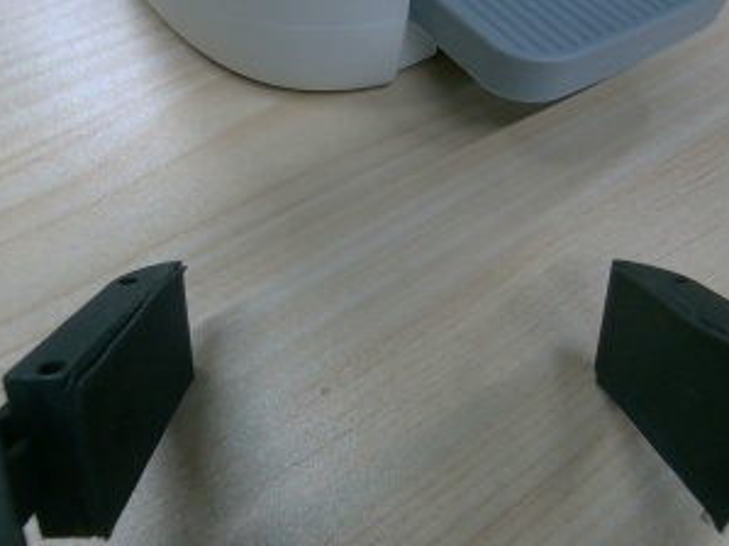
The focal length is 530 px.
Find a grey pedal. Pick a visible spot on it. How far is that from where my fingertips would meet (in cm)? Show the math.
Where the fingertips would meet: at (398, 288), depth ~ 11.4 cm
Grey pedal: at (544, 25), depth ~ 10.9 cm
Forward = object depth - fingertip depth = 10.9 - 11.4 = -0.5 cm
Right of the fingertips ~ 3.0 cm
Down from the fingertips ~ -5.5 cm
Distance = sqrt(forward**2 + right**2 + down**2) = sqrt((-0.5)**2 + 3.0**2 + (-5.5)**2) = 6.3 cm
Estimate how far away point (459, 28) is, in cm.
11.2
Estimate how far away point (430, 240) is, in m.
0.122
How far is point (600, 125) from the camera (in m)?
0.141
